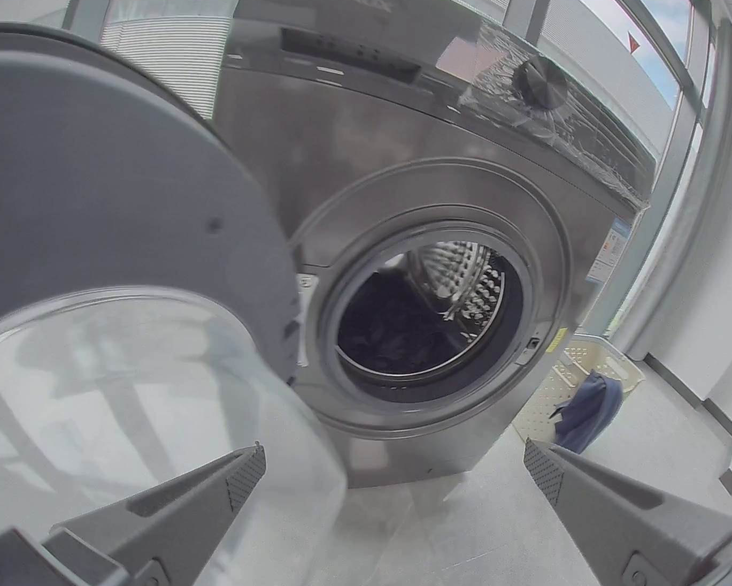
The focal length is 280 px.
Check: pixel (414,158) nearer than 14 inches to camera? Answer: Yes.
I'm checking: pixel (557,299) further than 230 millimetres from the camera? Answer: Yes.
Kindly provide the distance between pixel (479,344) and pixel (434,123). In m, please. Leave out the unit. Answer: 0.392
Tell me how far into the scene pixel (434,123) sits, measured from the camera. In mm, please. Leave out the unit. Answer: 238
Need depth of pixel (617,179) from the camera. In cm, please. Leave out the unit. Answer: 28.2
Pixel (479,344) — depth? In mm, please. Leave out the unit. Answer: 492
